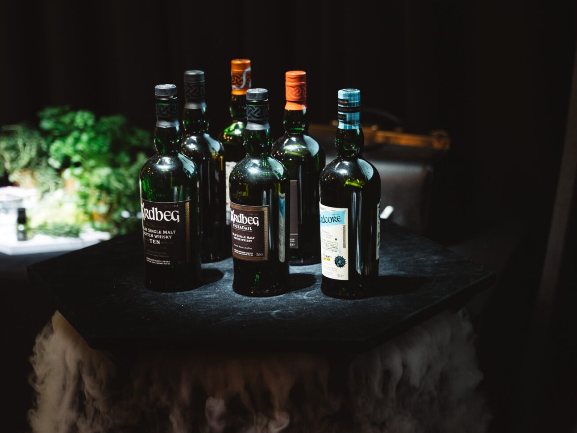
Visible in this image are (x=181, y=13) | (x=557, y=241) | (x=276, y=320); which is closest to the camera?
(x=276, y=320)

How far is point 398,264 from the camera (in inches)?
50.8

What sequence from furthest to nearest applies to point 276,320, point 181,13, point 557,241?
point 181,13 > point 557,241 > point 276,320

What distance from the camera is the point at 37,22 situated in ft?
8.91

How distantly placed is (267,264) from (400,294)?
21 cm

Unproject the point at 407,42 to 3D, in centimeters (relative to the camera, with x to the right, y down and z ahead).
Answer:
(33, -48, 209)

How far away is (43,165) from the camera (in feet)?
7.13

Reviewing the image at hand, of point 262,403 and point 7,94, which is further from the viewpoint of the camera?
point 7,94

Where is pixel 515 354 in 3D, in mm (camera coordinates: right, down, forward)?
(603, 366, 1996)

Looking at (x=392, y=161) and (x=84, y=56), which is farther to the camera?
(x=84, y=56)

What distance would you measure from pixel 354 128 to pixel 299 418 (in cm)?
42

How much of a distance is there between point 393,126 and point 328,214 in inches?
47.6

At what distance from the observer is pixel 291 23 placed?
2.33 m

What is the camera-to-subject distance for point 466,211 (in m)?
2.07

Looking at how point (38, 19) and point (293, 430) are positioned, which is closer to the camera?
point (293, 430)

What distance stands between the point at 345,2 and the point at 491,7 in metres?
0.41

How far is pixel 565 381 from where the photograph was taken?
2.13 metres

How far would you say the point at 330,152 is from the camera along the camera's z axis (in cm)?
200

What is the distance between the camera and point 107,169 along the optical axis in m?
2.08

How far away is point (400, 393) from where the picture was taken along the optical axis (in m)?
1.13

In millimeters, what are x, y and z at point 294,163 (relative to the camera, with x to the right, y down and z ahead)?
(10, -86, 1231)

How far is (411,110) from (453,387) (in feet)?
3.57

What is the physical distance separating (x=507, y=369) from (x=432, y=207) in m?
0.49
